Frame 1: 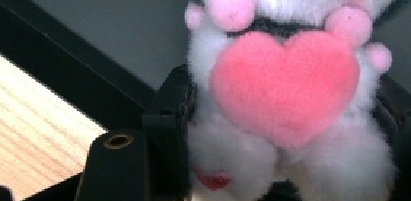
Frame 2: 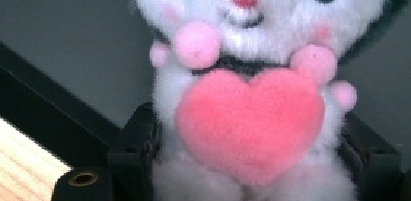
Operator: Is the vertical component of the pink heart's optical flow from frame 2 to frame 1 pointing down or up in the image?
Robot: up
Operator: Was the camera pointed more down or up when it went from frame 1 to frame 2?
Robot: up
